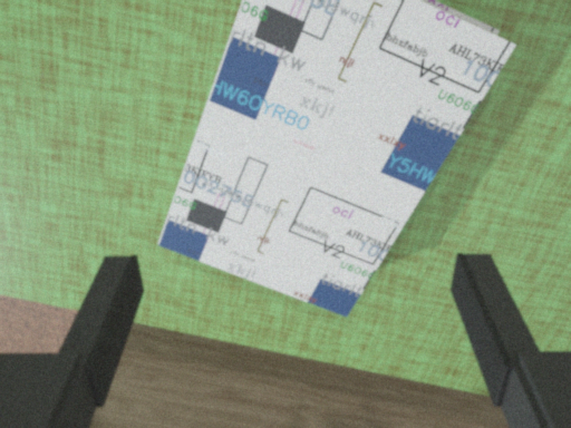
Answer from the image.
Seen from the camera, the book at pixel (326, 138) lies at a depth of 28 cm.
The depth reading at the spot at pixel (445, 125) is 28 cm.
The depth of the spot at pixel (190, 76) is 31 cm.
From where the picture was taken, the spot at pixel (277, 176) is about 30 cm away.
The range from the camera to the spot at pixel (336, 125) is 28 cm.
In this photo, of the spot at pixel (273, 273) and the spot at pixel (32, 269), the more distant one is the spot at pixel (32, 269).
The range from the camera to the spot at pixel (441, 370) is 40 cm.
